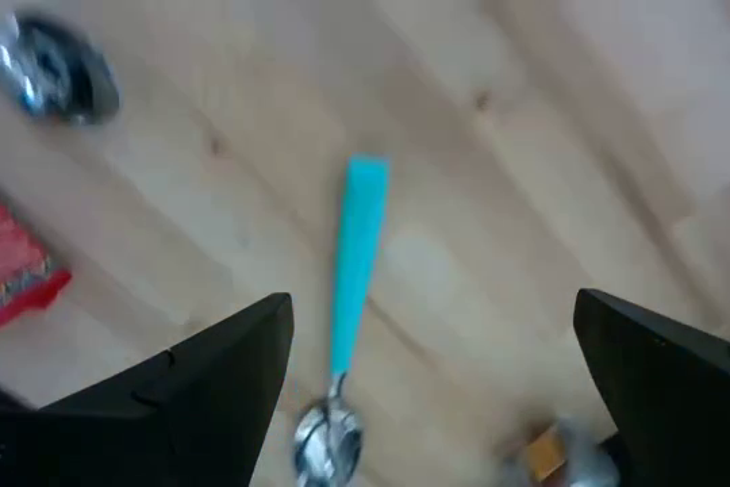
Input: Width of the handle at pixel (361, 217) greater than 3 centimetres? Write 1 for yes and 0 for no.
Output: 0
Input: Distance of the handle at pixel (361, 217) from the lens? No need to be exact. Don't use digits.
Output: twenty centimetres
